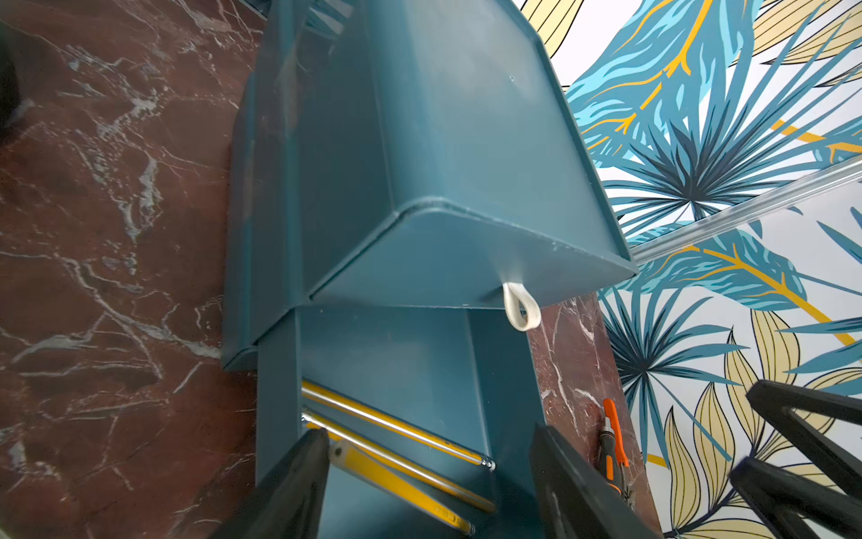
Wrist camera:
How far away from the fingertips is the yellow pencil near 318,394? Answer in meters. Tell me briefly.
=> Estimated at 0.103 m.
